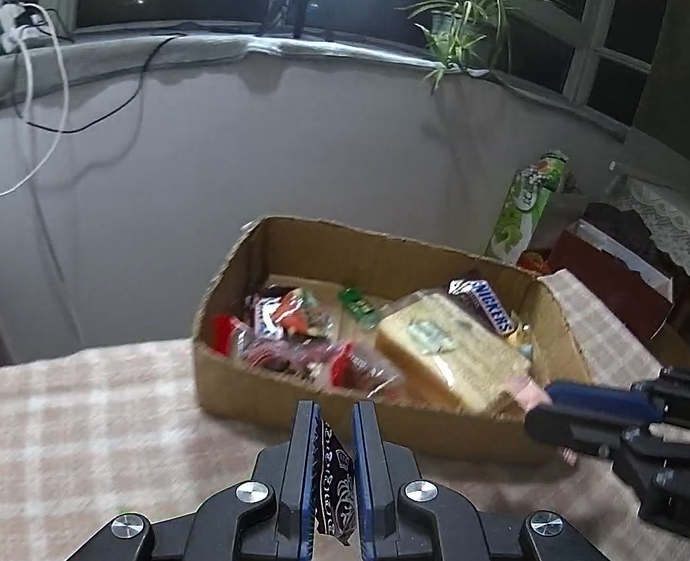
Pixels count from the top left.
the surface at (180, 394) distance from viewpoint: 245mm
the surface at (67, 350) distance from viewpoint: 651mm
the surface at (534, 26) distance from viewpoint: 1467mm
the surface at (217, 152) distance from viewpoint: 585mm
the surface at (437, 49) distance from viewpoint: 567mm
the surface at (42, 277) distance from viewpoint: 554mm
